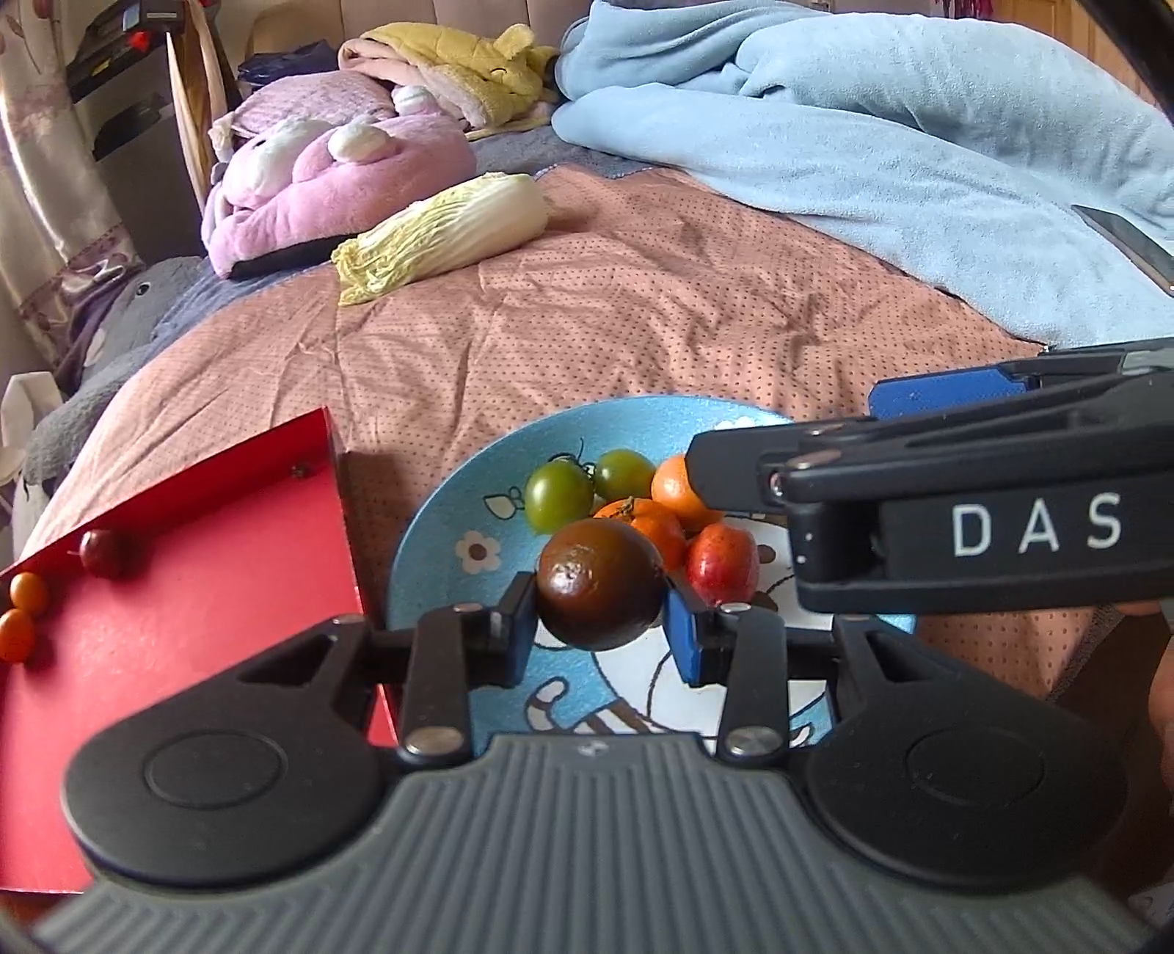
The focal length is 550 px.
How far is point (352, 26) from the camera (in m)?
1.266
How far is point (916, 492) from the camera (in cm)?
5.2
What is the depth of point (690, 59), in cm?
65.6
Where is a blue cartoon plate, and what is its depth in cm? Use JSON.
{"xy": [439, 529], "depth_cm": 23.4}
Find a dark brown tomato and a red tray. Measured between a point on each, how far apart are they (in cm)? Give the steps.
Dark brown tomato: pixel (599, 583), depth ≈ 13.6 cm
Red tray: pixel (219, 624), depth ≈ 21.4 cm
Difference across the image ≈ 19.6 cm
Depth difference = 21.4 - 13.6 = 7.8 cm
Straight-line distance = √(difference across the image² + depth difference²) = √(19.6² + 7.8²) = 21.1 cm
